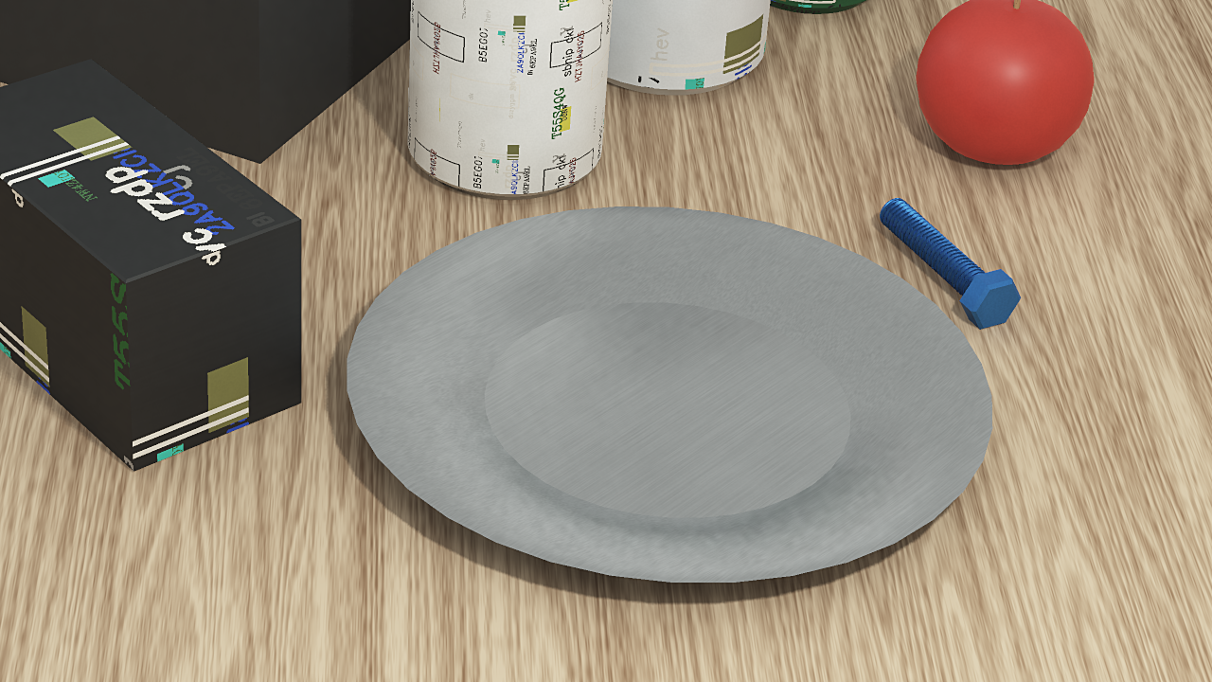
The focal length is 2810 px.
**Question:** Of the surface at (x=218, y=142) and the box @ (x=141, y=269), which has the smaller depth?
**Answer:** the box @ (x=141, y=269)

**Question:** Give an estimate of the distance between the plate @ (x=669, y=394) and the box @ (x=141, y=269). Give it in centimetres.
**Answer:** ~18.7 cm

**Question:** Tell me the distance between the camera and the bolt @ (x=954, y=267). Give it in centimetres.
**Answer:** ~100.2 cm

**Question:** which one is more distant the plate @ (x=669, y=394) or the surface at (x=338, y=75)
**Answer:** the surface at (x=338, y=75)

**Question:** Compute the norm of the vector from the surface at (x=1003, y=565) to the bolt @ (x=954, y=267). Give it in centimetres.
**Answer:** ~15.3 cm

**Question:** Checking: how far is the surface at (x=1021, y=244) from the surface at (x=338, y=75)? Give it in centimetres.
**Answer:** ~27.2 cm

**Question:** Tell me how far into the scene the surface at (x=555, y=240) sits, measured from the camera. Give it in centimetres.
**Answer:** ~100.0 cm

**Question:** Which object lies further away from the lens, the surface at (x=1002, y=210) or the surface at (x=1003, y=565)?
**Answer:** the surface at (x=1002, y=210)

